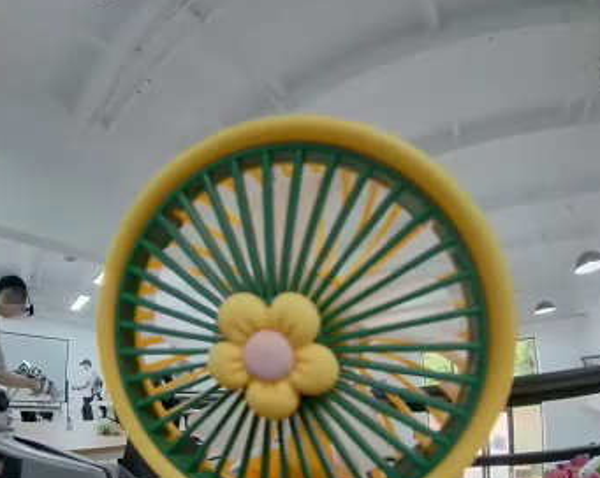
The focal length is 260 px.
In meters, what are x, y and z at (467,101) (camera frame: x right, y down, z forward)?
(1.761, -1.630, 2.692)

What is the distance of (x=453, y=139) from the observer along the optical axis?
316.1 cm

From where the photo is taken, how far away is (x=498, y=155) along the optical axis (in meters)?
3.22

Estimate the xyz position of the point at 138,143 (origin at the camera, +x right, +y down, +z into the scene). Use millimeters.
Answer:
(-1699, -1108, 2748)

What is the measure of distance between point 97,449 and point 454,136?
4.36 meters

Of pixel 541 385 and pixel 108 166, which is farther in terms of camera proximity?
pixel 108 166

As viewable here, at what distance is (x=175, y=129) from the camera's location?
9.173ft

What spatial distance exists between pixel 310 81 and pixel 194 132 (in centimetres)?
129.1

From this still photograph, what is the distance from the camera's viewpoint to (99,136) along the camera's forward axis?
242.3 cm

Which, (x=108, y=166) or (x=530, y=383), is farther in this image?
(x=108, y=166)

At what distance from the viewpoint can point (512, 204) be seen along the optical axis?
12.364 ft

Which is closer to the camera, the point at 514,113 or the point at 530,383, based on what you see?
the point at 530,383

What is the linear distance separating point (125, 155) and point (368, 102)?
8.313ft

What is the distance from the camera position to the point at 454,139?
124.07 inches

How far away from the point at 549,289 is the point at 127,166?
24.749ft

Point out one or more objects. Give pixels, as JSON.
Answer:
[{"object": "yellow-and-green handheld fan", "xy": [308, 327]}]

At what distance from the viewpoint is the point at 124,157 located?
2649 millimetres

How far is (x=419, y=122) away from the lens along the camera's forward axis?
300.7 cm
